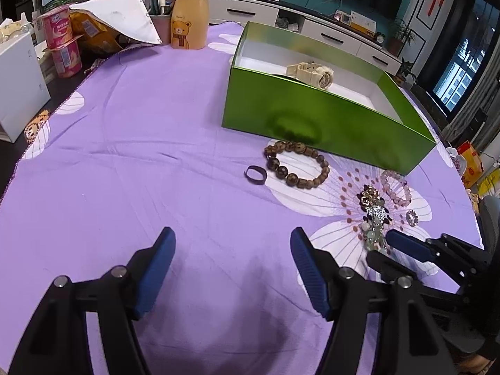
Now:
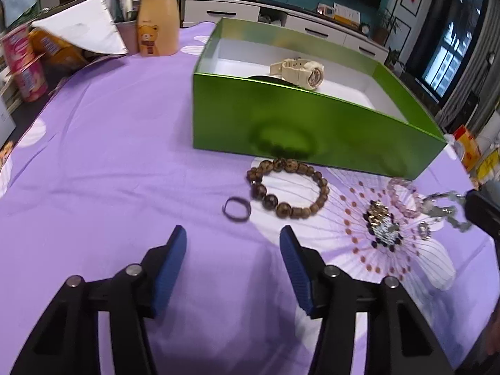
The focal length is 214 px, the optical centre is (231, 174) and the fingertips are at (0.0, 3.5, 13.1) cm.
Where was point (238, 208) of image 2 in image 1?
[256, 174]
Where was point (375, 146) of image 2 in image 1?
[372, 141]
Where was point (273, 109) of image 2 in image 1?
[289, 102]
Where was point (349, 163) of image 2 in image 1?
[348, 153]
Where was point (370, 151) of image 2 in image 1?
[367, 145]
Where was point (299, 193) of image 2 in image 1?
[304, 170]
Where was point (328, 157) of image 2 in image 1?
[330, 145]
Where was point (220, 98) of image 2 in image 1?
[250, 88]
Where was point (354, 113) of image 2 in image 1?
[356, 111]
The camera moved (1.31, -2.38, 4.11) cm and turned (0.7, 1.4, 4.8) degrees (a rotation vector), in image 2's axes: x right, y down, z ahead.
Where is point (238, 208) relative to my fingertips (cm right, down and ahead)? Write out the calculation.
Match in image 1: (256, 174)
Lens distortion: small
Corrected for the turn = (256, 174) rotated by (-0.7, -1.4, -4.8) degrees = (251, 175)
Disparity in y = 175 - 208 = -33 px
Pixels from centre = 175 - 174 = 1 px
Depth = (focal length * move down - pixels from centre * move ahead) / disparity = (214 * (-2.38) - 1 * 4.11) / (-33) = (-509.32 - 4.11) / (-33) = -513.43 / (-33) = 15.6 cm
Right of the camera = (x - centre x) * depth / focal length = (238 - 231) * 15.6 / 214 = 0.5 cm
Down from the camera = (y - centre y) * depth / focal length = (208 - 174) * 15.6 / 214 = 2.5 cm
Offset = (right, down, depth) - fingertips = (0.5, 2.5, 15.6) - (0.0, 3.5, 13.1) = (0.5, -1.0, 2.5) cm
Would closing now pinch that exact spot? no
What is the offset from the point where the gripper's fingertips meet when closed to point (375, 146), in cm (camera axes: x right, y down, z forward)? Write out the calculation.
Match in image 1: (372, 141)
Lens distortion: too large to triangulate
Estimated depth ~ 16.6 cm
Right of the camera ~ 13.4 cm
Down from the camera ~ -2.6 cm
Offset = (right, down, depth) - fingertips = (13.4, -2.6, 16.6) - (0.0, 3.5, 13.1) = (13.4, -6.1, 3.5) cm
Would closing now pinch that exact spot? no
